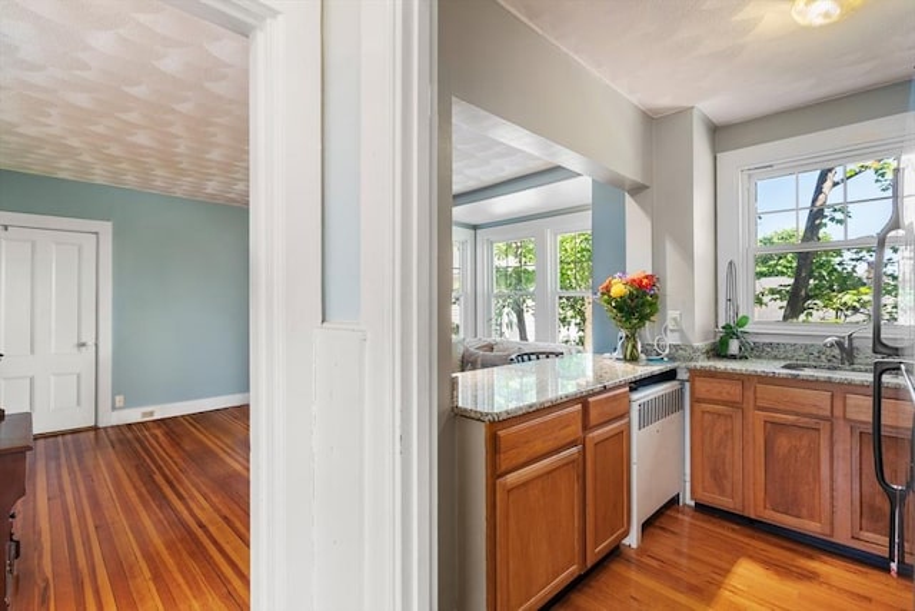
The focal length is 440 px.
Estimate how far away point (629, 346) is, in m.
2.713
